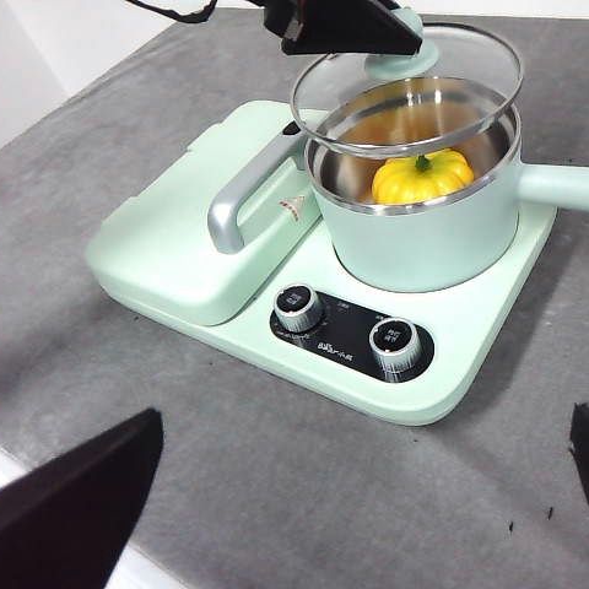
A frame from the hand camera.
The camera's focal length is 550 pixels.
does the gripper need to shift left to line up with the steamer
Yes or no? No.
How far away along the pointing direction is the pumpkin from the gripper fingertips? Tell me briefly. Estimated 328 mm.
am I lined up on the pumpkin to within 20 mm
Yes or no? No.
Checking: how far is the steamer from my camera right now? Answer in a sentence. It's 379 mm away.
